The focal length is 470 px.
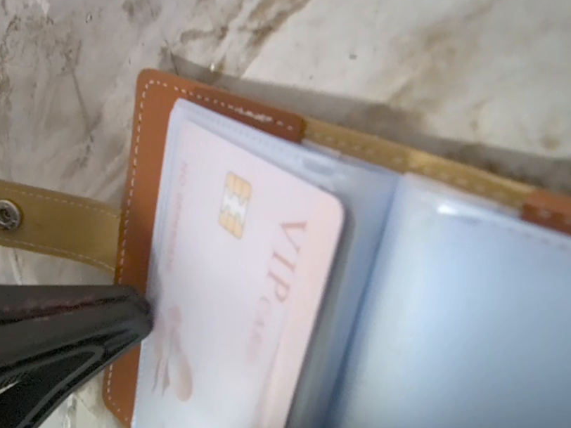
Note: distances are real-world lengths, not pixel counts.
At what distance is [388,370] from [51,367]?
93mm

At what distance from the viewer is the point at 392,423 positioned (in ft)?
0.273

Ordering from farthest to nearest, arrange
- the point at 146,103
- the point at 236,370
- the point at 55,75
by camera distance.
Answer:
the point at 55,75
the point at 146,103
the point at 236,370

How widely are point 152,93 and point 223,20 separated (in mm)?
25

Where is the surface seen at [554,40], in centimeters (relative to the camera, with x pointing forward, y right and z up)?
(7.1, 3.8, 2.3)

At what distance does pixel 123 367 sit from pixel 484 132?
4.56 inches

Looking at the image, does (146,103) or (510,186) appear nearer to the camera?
(510,186)

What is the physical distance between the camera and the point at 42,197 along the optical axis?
5.33 inches

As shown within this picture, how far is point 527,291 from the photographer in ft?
0.226

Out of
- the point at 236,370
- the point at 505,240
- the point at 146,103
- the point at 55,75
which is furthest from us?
the point at 55,75

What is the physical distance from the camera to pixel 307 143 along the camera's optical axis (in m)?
0.094

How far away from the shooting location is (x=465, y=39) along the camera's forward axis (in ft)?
0.257

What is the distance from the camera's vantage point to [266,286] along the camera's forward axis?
0.091 m

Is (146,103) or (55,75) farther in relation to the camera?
(55,75)

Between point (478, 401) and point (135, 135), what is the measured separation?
3.93 inches

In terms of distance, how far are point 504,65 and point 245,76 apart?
0.185 ft

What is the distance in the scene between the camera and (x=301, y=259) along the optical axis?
86 millimetres

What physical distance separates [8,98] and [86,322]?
14.4cm

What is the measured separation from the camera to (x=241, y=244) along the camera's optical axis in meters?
0.096

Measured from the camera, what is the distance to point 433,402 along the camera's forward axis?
7.8cm

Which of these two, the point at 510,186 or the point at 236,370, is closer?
the point at 510,186

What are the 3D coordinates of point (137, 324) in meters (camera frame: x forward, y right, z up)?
(0.119, -0.039, -0.027)

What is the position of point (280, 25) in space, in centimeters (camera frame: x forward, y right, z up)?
(10.3, -0.1, 3.8)
